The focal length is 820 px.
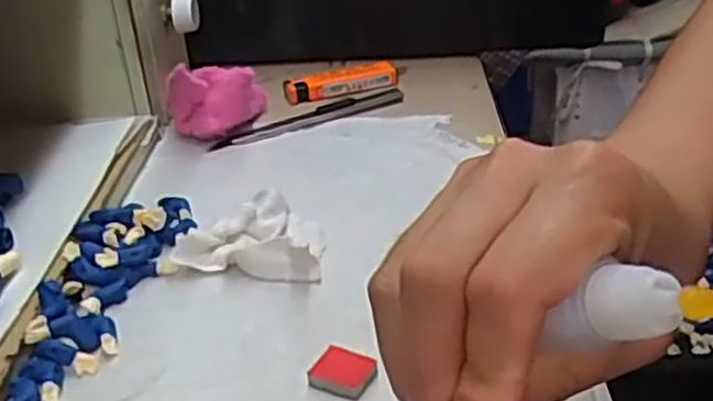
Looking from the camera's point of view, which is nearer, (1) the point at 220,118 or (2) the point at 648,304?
(2) the point at 648,304

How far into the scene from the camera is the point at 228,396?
31.9 cm

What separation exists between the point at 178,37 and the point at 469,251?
1.363 ft

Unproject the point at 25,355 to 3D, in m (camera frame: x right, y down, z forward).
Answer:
(-0.132, 0.062, 0.332)

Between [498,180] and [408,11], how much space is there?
430 mm

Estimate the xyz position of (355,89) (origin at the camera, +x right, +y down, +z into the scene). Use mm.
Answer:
(0, -79, 583)

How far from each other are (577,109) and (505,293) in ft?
4.075

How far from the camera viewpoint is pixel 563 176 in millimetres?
187

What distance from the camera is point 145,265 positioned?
0.390 m

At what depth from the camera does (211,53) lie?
0.621m

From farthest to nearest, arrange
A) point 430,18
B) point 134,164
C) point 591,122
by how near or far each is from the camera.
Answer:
point 591,122 > point 430,18 > point 134,164

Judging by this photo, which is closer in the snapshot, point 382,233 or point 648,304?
point 648,304

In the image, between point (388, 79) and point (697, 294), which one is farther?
point (388, 79)

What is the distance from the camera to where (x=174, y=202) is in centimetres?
43.9

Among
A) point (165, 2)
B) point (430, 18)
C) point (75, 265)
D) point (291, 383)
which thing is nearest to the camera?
point (291, 383)

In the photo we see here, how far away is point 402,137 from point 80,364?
248 mm

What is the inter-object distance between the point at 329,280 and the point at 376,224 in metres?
0.051

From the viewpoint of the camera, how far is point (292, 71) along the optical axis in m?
0.633

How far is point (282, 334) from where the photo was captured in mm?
345

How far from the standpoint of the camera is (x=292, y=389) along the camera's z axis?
31.9 cm

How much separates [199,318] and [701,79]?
22.6cm

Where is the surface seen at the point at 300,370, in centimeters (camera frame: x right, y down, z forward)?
(-2.2, 6.7, 32.4)

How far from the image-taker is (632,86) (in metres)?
1.345
